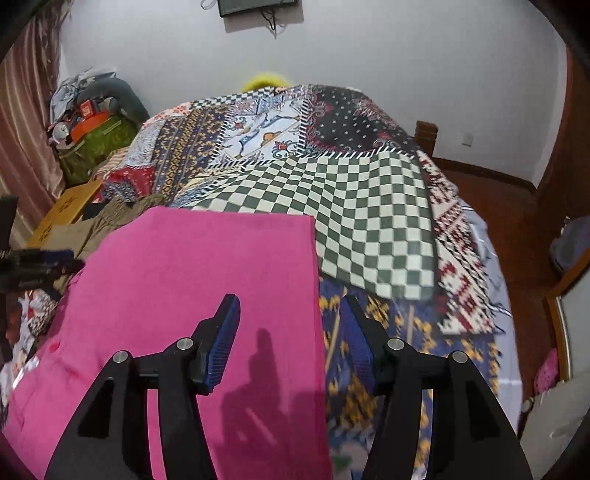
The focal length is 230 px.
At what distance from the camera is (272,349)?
154 mm

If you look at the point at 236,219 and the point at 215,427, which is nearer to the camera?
the point at 215,427

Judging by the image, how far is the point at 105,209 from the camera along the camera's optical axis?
328 mm

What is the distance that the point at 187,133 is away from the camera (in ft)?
1.518

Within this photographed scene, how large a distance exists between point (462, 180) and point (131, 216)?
1672 mm

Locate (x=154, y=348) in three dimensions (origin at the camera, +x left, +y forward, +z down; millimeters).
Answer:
(101, 138, 78)

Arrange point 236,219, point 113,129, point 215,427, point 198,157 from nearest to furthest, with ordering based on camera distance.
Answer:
point 215,427
point 236,219
point 198,157
point 113,129

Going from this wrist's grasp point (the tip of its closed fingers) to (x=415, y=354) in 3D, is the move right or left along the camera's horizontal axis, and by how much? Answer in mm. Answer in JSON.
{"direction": "right", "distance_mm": 45}

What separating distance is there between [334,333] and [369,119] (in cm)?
31.8

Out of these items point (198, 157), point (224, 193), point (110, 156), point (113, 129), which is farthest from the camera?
point (113, 129)

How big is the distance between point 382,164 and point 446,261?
14.5 centimetres

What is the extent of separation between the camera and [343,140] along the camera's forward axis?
32.1 cm

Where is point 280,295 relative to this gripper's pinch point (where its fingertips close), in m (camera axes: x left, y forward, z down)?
(0.007, 0.045, 0.003)

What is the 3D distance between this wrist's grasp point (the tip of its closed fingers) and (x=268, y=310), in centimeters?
4.4

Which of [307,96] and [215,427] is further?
[307,96]

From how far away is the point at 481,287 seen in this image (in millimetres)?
168

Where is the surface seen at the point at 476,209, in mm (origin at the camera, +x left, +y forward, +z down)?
(-1075, 965, -199)

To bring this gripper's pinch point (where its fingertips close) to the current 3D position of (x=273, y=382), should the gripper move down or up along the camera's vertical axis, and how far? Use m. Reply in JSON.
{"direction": "down", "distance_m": 0.062}

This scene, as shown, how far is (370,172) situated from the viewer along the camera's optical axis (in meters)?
0.270

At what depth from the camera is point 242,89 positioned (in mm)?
1059

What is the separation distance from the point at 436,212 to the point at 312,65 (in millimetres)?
1134

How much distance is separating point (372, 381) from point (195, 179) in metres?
0.377

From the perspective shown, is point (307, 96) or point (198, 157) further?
point (198, 157)

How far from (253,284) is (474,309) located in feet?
0.686

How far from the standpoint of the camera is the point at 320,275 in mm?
188

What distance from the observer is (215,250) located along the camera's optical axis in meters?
0.185

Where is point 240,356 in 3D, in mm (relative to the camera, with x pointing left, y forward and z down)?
(34, 148, 80)
